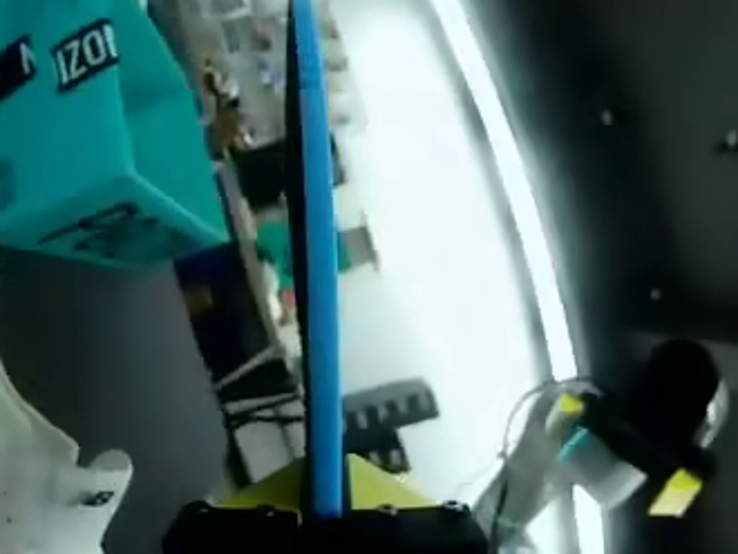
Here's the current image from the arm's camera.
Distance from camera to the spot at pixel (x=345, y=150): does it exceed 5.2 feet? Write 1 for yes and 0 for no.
1
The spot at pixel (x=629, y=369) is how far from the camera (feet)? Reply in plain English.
Approximately 10.0 feet.
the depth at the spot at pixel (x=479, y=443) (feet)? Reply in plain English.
About 10.8 feet from the camera.
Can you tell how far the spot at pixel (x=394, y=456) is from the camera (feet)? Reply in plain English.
The depth is 9.2 feet.
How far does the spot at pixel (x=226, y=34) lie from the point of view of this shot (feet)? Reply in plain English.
It's roughly 10.2 feet from the lens.
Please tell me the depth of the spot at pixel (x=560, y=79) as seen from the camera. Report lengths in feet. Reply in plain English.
10.1 feet, roughly.
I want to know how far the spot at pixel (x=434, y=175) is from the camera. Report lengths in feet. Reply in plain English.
Somewhere near 11.0 feet.
